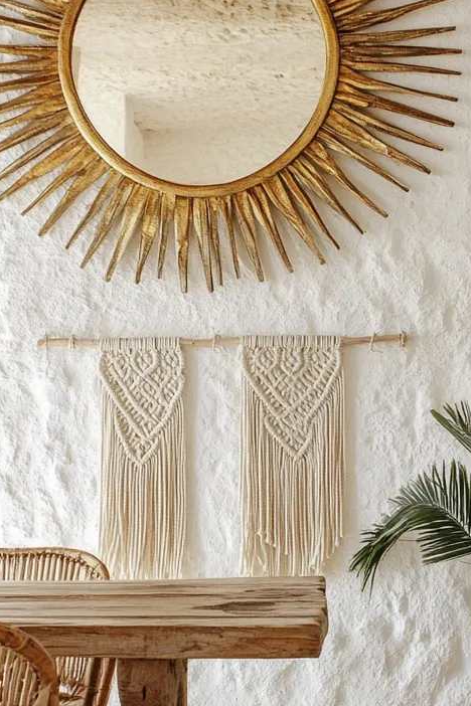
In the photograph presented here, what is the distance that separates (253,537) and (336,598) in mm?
256

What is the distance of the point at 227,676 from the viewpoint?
9.71ft

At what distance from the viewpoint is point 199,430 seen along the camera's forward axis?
305 cm

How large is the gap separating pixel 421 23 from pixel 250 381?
98cm

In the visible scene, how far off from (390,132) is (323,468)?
84cm

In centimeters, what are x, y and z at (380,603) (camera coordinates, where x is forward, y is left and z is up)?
(295, -36, -61)

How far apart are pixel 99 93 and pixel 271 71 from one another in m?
0.43

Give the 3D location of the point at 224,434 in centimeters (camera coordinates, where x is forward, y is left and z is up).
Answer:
(304, 3, -20)

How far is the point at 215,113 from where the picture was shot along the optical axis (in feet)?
10.1

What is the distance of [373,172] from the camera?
307 centimetres

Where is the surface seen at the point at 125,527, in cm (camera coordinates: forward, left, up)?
(299, 27, -43)

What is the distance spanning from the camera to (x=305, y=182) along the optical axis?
3.07m

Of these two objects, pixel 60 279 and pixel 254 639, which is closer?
pixel 254 639

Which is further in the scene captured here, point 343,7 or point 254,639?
point 343,7

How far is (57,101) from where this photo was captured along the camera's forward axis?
3139 mm

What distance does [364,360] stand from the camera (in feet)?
9.91

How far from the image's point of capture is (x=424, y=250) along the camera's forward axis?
3029 mm

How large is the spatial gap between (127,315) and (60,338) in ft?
0.57

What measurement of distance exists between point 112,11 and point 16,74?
29 cm

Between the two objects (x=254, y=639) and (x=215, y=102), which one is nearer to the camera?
(x=254, y=639)

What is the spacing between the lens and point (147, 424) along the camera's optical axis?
3033 millimetres
